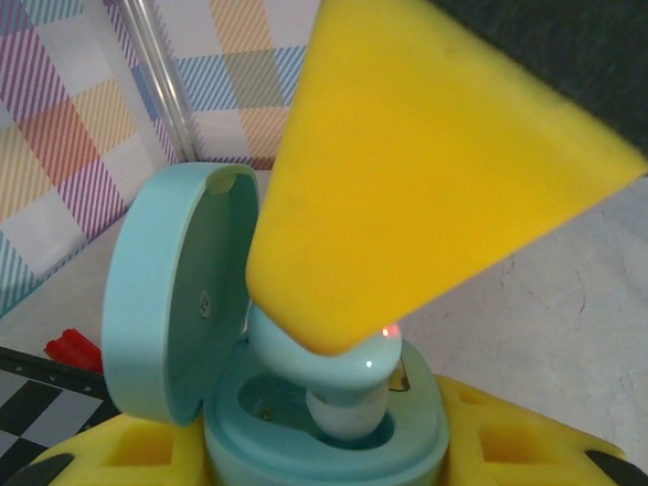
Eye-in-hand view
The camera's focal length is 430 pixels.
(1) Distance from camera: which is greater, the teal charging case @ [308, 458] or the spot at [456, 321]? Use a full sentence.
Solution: Seen from the camera, of the teal charging case @ [308, 458] and the spot at [456, 321] the further one is the spot at [456, 321].
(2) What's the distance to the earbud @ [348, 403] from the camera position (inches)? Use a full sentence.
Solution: Looking through the camera, the earbud @ [348, 403] is about 2.2 in away.
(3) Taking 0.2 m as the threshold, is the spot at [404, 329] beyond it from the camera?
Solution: Yes
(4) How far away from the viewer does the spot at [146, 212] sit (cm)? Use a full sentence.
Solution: Relative to the camera, the spot at [146, 212] sits at a depth of 5.5 cm.
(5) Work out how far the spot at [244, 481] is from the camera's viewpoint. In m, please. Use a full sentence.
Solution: The spot at [244, 481] is at a depth of 0.055 m.
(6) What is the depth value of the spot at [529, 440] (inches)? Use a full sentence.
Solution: The camera is separated from the spot at [529, 440] by 2.6 in.
